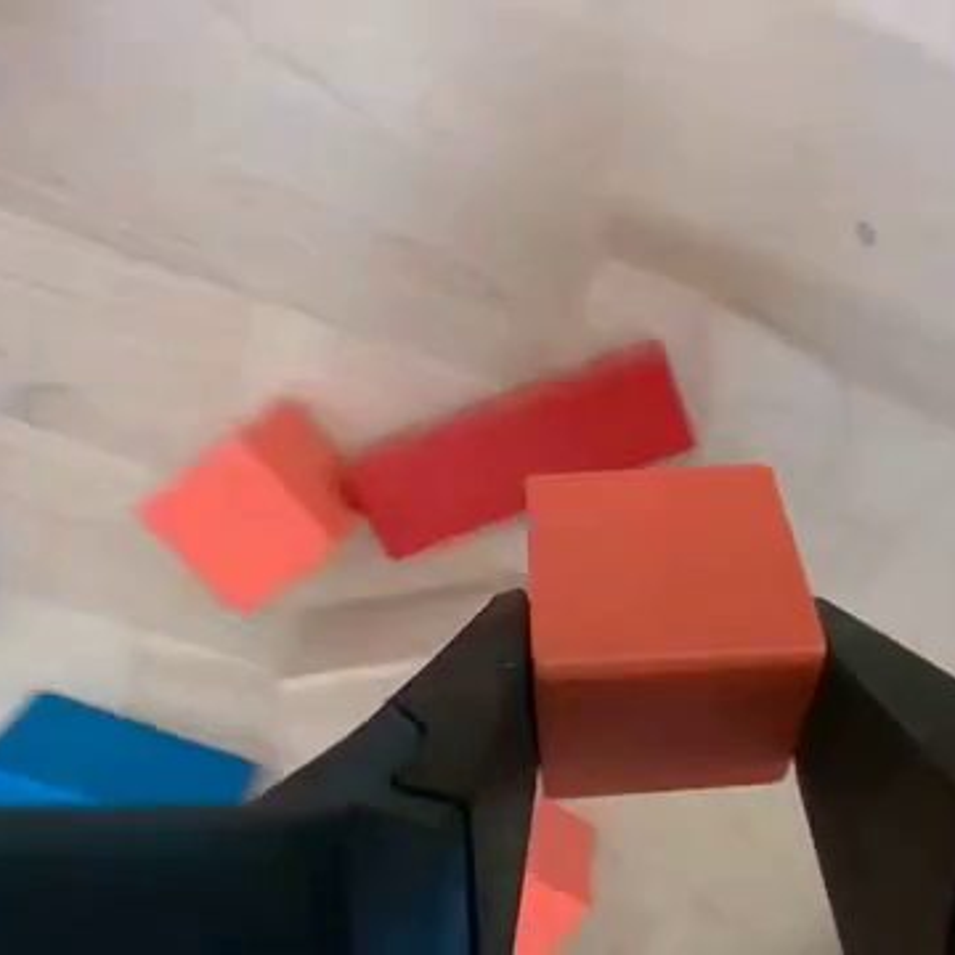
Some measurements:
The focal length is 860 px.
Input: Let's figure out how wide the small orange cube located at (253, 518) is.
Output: 1.5 in
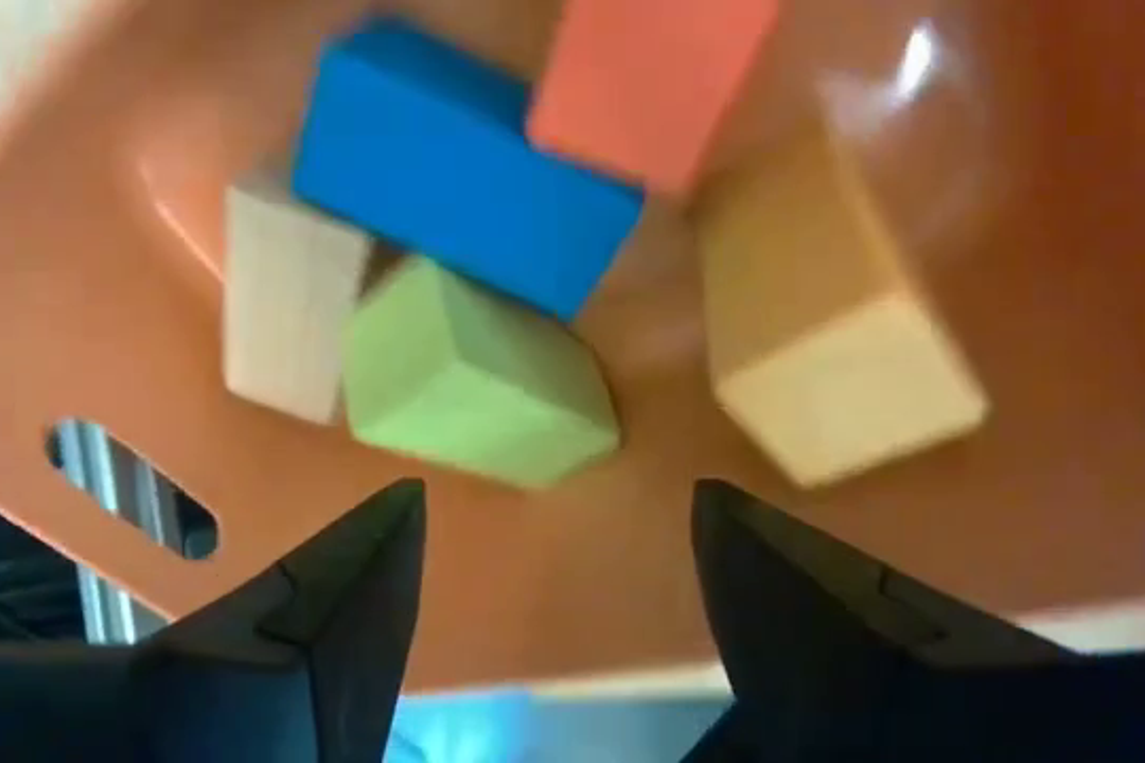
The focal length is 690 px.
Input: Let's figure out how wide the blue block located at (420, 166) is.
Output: 1.5 in
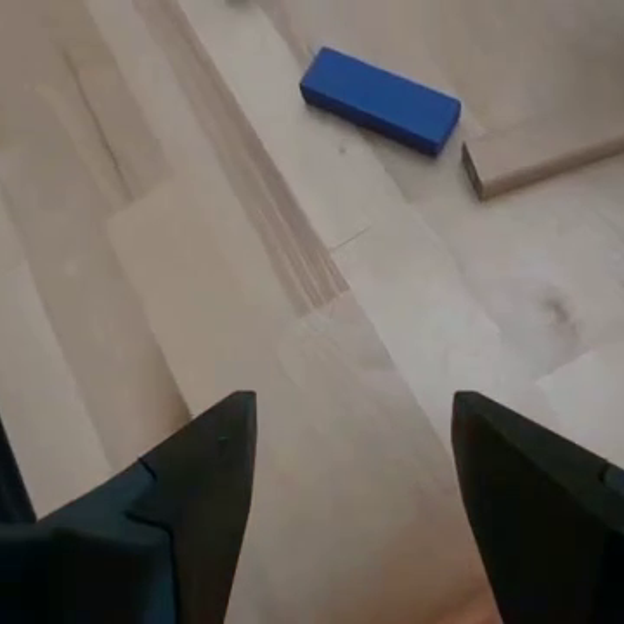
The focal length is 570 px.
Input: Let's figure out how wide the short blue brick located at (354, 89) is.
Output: 1.1 in
